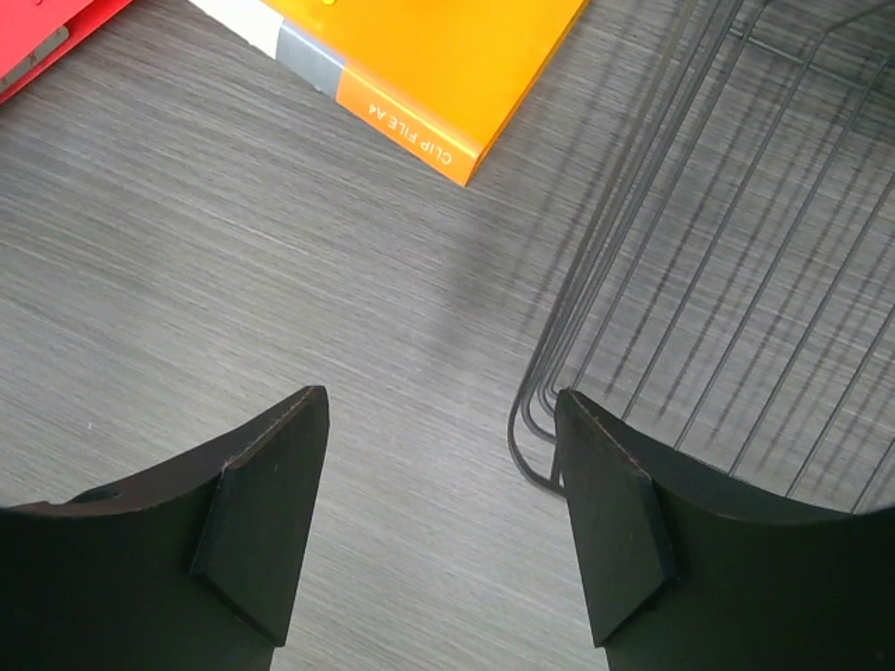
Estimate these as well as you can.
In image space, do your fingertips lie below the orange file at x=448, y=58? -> yes
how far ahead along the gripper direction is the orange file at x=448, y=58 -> 8.1 inches
